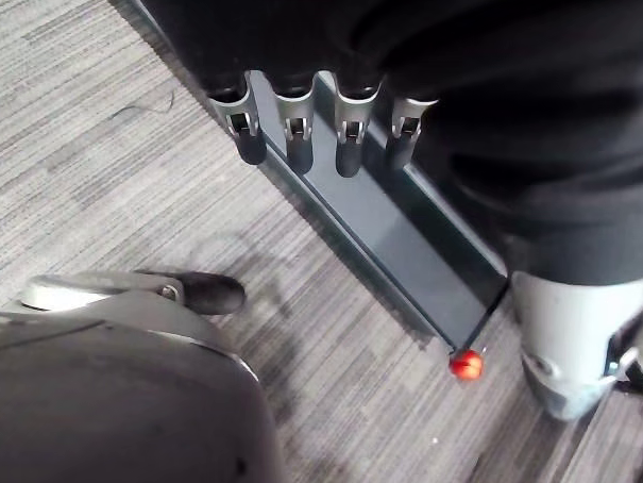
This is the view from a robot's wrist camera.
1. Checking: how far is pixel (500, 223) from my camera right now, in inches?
Close to 3.0 in.
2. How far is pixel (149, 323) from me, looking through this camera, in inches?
Depth: 7.9 in.
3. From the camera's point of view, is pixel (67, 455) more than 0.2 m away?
No.
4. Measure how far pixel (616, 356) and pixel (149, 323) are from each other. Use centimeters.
approx 22.2 cm
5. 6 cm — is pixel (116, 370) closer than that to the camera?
No.
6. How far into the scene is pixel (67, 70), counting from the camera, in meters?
Roughly 0.544 m.
